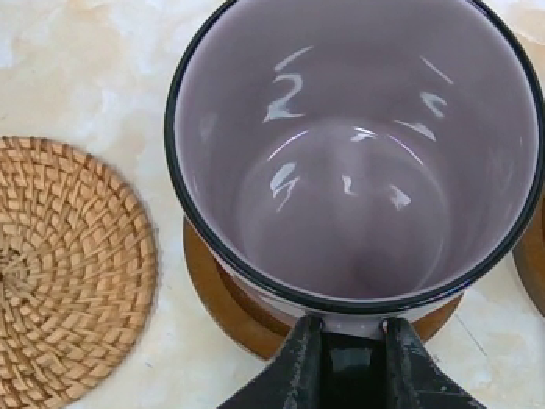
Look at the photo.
The surface at x=470, y=209 and the surface at x=28, y=89 are 0.184 meters apart.
From the surface at x=525, y=397 to the surface at x=530, y=209 it is 0.115 meters.
Taking depth into account, the surface at x=353, y=263 and the surface at x=498, y=295 are 0.066 meters apart.
The extra depth of the surface at x=28, y=89 over the surface at x=345, y=142 is 0.055 meters.
Ranking the surface at x=498, y=295 and the surface at x=530, y=209 by depth, the farther comes out as the surface at x=498, y=295.
From the viewpoint of this photo, the surface at x=525, y=397 is 0.213 meters away.
The distance between the camera and the surface at x=353, y=263 comes out to 0.204 meters.
The photo places the surface at x=470, y=209 at a depth of 0.179 meters.
